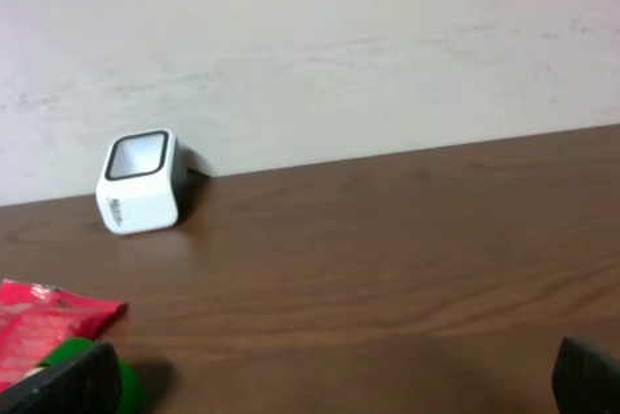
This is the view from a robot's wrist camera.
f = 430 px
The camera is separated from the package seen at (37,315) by 34.0 centimeters.
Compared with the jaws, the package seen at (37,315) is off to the left.
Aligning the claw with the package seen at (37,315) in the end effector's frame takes 23.7 centimeters left and 13.7 centimeters down.
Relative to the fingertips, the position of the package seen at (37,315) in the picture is higher.
